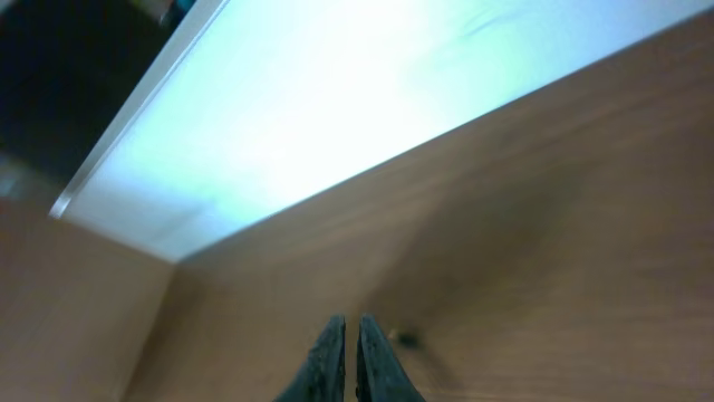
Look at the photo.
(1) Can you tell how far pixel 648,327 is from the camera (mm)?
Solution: 311 mm
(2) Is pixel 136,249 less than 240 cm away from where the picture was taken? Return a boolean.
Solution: True
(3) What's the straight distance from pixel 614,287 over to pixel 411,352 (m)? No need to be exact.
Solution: 0.24 m
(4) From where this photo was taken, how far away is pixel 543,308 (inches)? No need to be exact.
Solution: 15 in
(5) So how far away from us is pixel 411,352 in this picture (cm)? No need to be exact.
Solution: 46 cm
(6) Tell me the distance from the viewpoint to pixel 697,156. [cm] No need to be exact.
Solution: 35 cm
